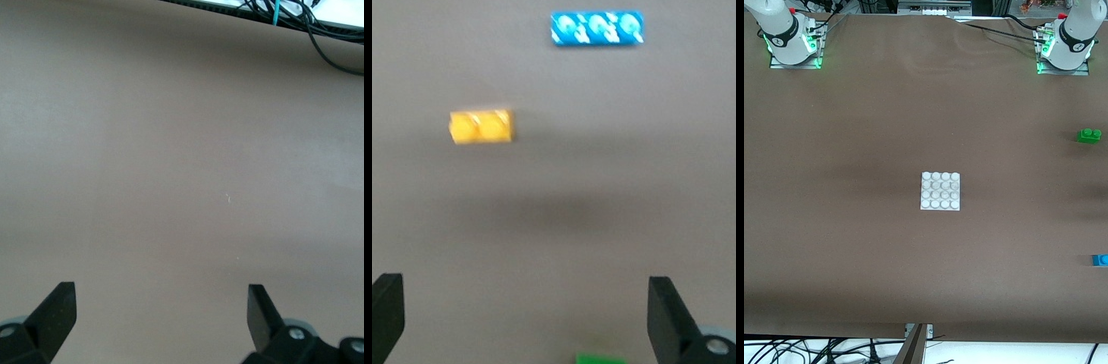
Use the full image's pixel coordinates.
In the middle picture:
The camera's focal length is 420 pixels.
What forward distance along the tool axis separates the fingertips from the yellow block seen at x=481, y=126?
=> 280 mm in the pointing direction.
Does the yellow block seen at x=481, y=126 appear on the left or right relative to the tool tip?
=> Should be left.
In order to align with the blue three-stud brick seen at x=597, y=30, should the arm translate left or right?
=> Pretty sure it's right.
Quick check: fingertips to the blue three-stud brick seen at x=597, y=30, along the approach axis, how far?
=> 272 mm in the pointing direction.
